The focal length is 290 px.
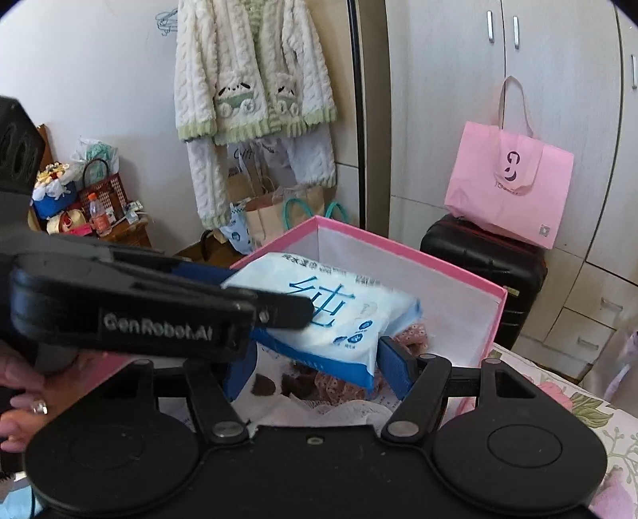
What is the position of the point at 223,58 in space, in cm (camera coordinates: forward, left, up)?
(69.3, 27.8, 66.4)

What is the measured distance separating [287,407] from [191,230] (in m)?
1.504

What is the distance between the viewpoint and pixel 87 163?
90.7 centimetres

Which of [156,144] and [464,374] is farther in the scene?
[156,144]

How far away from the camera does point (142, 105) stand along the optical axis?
3.408ft

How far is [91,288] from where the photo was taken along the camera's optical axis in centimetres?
6.8

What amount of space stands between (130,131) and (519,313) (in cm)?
164.0

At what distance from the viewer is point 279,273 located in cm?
16.9

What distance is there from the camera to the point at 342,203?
129.8 centimetres

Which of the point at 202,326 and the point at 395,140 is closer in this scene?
the point at 202,326

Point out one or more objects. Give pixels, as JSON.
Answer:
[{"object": "open pink box", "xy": [403, 244]}, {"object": "floral bedsheet", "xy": [590, 411]}]

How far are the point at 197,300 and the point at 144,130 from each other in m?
1.451

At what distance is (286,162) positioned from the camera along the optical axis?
1.341 metres

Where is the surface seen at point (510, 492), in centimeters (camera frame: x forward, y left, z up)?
(3.3, -3.4, -3.7)

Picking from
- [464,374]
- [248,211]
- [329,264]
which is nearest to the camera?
[464,374]

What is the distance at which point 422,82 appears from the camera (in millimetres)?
685

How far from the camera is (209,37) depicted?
2.052ft

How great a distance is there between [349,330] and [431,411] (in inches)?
3.08
